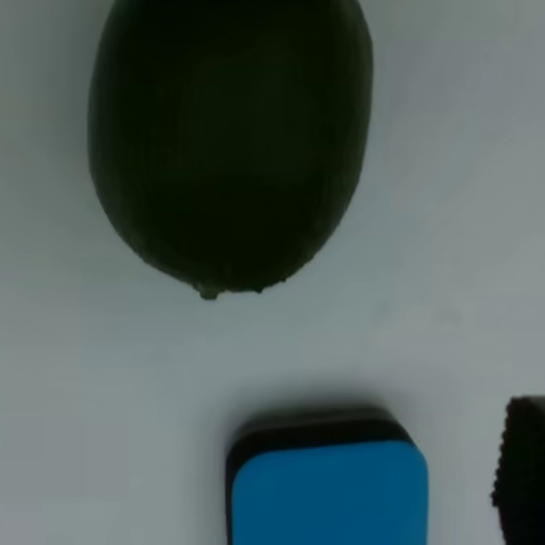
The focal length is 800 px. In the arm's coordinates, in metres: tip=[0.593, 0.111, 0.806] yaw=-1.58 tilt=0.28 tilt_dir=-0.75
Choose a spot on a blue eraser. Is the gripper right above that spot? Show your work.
Blue eraser: at (342, 479)
Spot straight below the gripper: (174, 292)
Error right in the image ≈ 0.042 m
Error up in the image ≈ -0.051 m
Image right, in the arm's axes = (cos(yaw), sin(yaw)) = (cos(-1.58), sin(-1.58)) = (-0.009, -1.000)
Image up, in the arm's axes = (-sin(yaw), cos(yaw)) = (1.000, -0.009)
Move = error right × image right + error up × image up = 0.042 × (-0.009, -1.000) + (-0.051) × (1.000, -0.009) = (-0.051, -0.042) m
Goal = tip + move = (0.593, 0.111) + (-0.051, -0.042) = (0.542, 0.069) m
Length of the move = √((-0.051)² + (-0.042)²) = 0.066 m
Lined up (within 0.02 m)? 0.066 ≥ 0.02, so no
